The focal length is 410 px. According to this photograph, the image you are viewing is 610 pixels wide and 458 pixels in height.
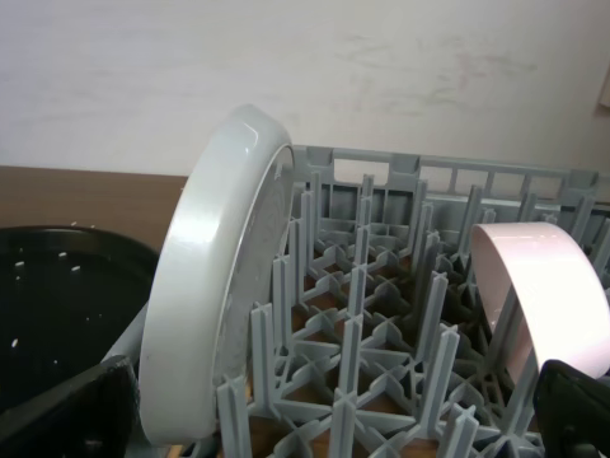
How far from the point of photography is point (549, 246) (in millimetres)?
234

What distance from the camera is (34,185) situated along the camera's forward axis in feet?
2.012

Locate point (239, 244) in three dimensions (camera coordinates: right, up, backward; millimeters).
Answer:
(-26, -6, -165)

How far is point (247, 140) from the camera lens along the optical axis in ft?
0.589

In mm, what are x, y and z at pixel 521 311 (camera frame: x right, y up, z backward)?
(122, -46, -224)

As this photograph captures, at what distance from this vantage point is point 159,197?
58.3 cm

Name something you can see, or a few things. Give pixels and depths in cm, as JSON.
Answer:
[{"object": "bowl", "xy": [214, 280], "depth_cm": 15.6}]

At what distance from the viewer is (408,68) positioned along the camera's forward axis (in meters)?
0.548

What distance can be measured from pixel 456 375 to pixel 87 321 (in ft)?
0.992

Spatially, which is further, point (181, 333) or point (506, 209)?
point (506, 209)

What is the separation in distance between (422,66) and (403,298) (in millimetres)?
339

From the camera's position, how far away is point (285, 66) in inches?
22.16

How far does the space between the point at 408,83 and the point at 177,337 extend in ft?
1.657

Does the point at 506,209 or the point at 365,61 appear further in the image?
the point at 365,61

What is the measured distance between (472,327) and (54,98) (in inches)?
24.97

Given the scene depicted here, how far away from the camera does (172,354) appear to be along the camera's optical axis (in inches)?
6.19

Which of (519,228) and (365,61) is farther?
(365,61)

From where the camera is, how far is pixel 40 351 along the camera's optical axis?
33.0 cm
